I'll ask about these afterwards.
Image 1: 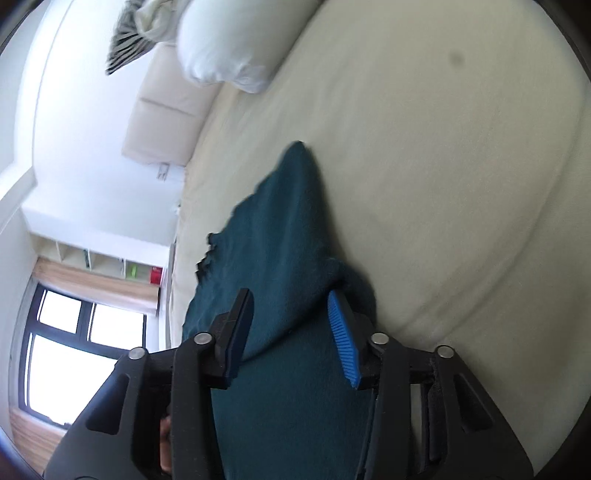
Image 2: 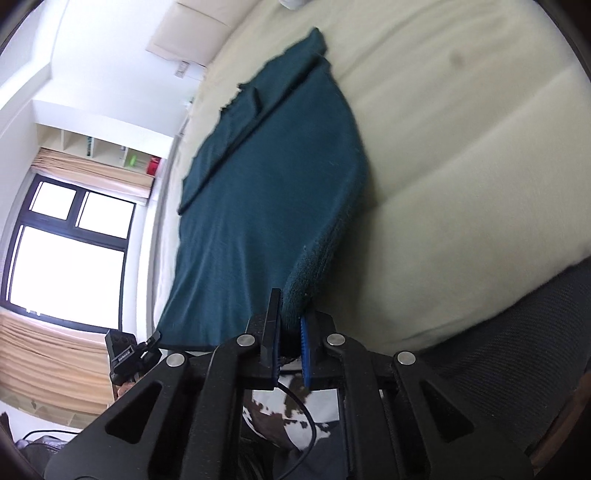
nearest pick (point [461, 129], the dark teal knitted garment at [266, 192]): point [461, 129]
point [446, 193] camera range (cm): 13.0
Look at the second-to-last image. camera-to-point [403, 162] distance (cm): 11.7
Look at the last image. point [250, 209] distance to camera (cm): 30.8
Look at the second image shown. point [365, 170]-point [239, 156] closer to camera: point [365, 170]
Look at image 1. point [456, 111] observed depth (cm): 8.8
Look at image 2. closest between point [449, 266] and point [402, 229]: point [449, 266]
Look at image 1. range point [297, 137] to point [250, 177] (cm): 11.3
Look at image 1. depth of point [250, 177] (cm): 31.7
